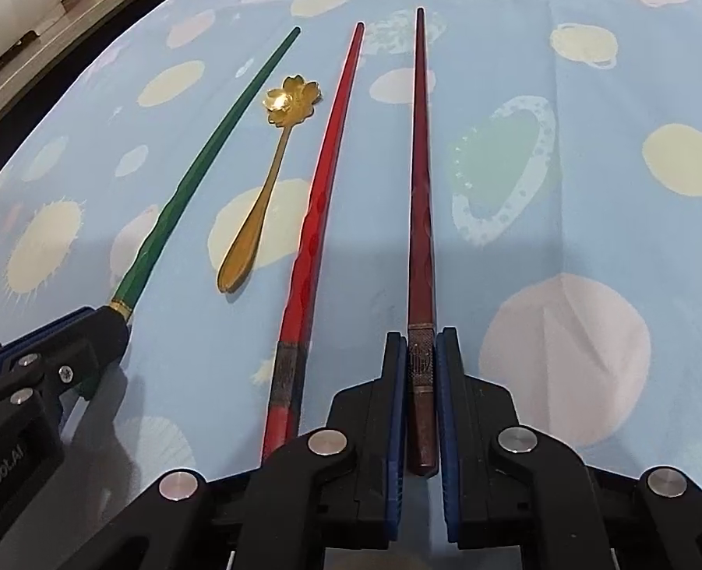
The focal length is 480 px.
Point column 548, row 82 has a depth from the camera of 17.6 centimetres.
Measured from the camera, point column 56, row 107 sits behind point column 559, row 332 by 24.3 centimetres.
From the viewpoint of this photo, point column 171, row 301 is 17.1 centimetres away.
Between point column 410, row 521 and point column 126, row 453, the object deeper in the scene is point column 126, row 453.
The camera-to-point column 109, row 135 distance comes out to 27.5 centimetres.
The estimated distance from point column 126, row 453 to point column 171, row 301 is 5.8 centimetres.
